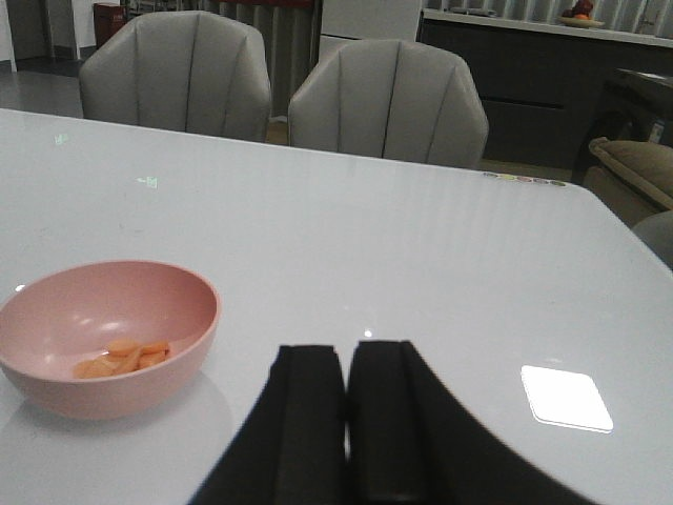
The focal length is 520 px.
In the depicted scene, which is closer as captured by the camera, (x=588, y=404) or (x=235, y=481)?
(x=235, y=481)

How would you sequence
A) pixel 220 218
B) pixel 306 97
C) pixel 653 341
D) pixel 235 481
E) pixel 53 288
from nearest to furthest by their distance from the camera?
pixel 235 481 < pixel 53 288 < pixel 653 341 < pixel 220 218 < pixel 306 97

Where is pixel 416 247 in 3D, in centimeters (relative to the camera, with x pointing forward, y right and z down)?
(59.7, 9.6, 0.9)

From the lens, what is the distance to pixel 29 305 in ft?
1.135

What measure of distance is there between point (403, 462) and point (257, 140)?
1252mm

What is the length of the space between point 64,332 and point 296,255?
0.797ft

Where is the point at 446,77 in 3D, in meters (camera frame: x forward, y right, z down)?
(1.260, 0.274, -0.395)

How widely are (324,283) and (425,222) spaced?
0.218 m

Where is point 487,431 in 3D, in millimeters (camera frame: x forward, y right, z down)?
(86, 25, 31)

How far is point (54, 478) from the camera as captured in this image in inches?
11.23

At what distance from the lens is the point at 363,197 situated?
28.58 inches

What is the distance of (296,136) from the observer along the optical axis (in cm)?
124.0

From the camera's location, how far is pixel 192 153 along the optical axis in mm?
822

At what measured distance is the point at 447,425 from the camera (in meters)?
0.086

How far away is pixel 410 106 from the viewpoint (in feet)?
4.249

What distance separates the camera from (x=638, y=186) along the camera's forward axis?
135.8cm

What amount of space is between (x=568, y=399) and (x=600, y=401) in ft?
0.085

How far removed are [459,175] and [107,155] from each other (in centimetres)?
55.4

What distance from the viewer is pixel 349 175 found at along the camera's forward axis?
0.810 meters

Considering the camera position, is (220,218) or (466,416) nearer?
(466,416)

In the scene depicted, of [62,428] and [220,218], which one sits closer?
[62,428]

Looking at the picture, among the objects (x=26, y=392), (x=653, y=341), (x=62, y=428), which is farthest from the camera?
(x=653, y=341)

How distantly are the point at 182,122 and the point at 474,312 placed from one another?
3.725 ft
